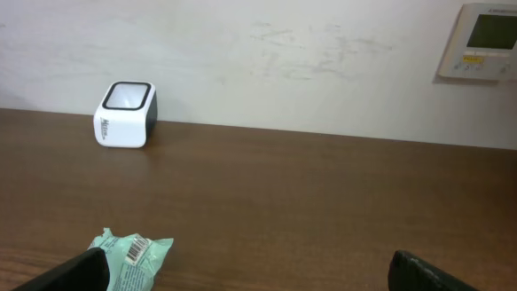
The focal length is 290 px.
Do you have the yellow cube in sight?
No.

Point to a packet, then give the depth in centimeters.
(130, 267), 25.1 centimetres

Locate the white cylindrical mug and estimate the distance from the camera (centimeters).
I can't see the white cylindrical mug here.

